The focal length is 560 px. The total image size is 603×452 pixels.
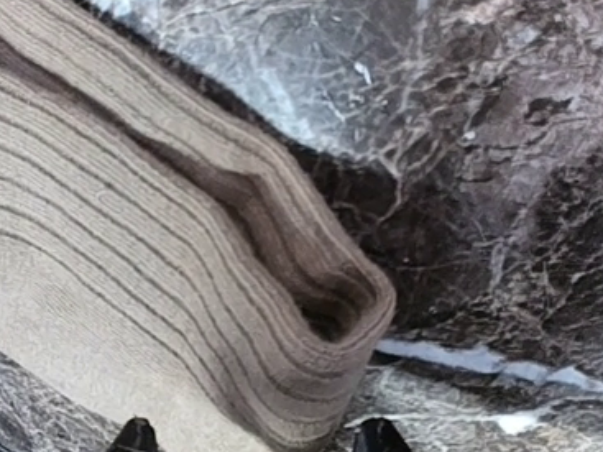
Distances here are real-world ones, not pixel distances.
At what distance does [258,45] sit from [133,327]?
0.199 ft

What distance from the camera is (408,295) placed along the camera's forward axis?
0.100 metres

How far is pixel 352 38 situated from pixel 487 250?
0.041 meters

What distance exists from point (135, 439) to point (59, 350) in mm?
56

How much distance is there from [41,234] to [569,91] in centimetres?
10.0

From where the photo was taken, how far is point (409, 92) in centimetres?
8.3

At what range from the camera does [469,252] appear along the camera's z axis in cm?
9.3

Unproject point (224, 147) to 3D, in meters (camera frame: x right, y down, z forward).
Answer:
(-0.013, -0.013, 0.092)

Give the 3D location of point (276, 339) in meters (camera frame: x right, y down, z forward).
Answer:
(-0.004, 0.018, 0.088)

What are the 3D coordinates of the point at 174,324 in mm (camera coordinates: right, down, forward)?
(-23, 19, 102)

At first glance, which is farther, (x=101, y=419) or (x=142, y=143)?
(x=101, y=419)

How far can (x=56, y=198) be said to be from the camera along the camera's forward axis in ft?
0.334

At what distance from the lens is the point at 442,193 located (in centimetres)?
8.9

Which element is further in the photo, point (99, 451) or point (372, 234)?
point (99, 451)

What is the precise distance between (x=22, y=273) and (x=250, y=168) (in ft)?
0.202

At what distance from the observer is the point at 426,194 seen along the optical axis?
0.296 feet

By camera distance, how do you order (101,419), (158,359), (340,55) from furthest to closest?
(101,419) → (158,359) → (340,55)

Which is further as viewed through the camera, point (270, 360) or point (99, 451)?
point (99, 451)

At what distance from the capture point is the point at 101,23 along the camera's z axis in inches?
3.54

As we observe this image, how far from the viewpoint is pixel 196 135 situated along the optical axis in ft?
0.302

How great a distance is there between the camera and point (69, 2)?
3.52 inches

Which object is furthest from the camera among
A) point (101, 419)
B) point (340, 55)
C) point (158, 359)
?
point (101, 419)
